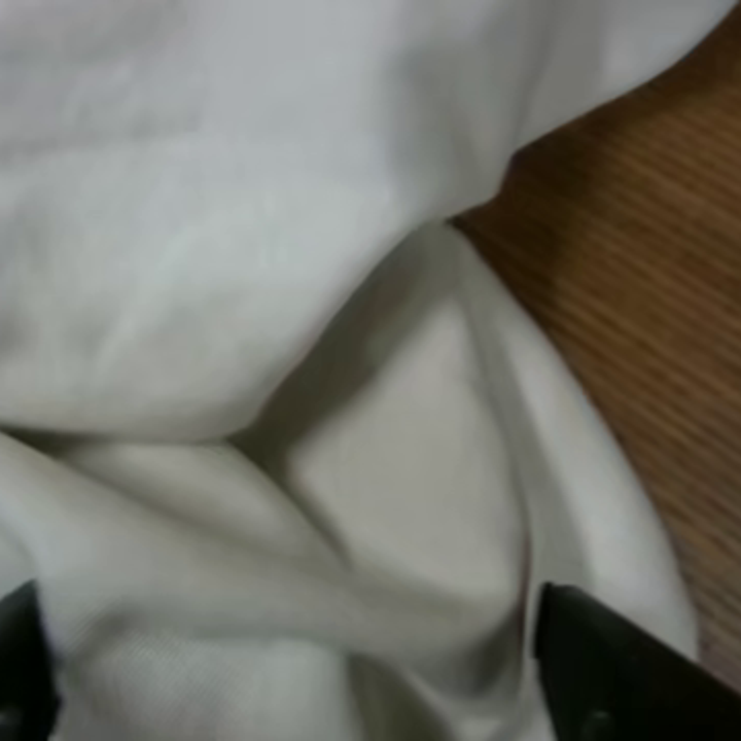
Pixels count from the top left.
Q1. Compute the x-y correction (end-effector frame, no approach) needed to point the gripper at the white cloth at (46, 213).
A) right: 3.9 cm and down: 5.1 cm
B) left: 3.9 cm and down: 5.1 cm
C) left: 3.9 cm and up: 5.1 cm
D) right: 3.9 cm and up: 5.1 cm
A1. C

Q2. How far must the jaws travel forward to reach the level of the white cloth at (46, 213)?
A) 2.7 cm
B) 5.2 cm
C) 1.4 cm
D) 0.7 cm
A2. A

